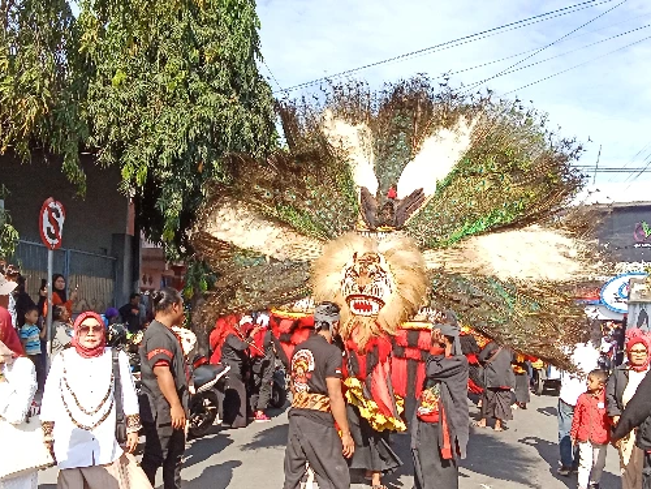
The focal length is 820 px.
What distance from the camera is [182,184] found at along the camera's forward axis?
1356 cm

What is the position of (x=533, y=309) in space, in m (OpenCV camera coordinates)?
(1.64, 0.51, 6.46)

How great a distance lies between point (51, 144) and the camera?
9283 mm

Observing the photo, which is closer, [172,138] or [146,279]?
[172,138]

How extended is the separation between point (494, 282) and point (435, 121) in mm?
1375

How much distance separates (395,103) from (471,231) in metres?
1.21

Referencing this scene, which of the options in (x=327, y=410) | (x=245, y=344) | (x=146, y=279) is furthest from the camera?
(x=146, y=279)

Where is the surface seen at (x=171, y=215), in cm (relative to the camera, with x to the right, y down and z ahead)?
(-255, -47, 1358)

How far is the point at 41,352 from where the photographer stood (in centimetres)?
941

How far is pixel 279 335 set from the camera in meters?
6.82

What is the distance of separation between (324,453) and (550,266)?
231 centimetres

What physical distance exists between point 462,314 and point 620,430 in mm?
1604

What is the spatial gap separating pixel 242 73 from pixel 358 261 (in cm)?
817

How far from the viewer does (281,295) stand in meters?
6.91

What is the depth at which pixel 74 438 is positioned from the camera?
4660 millimetres

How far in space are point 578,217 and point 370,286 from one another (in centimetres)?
181

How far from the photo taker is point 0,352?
3.96 m

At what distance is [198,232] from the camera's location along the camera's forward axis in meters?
7.32

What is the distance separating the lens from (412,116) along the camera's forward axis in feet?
22.0

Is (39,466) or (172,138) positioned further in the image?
(172,138)

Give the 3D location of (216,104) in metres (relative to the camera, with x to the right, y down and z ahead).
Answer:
(-1.76, -2.26, 13.28)

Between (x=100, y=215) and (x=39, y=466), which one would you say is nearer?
(x=39, y=466)

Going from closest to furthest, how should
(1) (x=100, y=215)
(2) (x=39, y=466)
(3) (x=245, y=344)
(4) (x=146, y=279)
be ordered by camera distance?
(2) (x=39, y=466)
(3) (x=245, y=344)
(1) (x=100, y=215)
(4) (x=146, y=279)
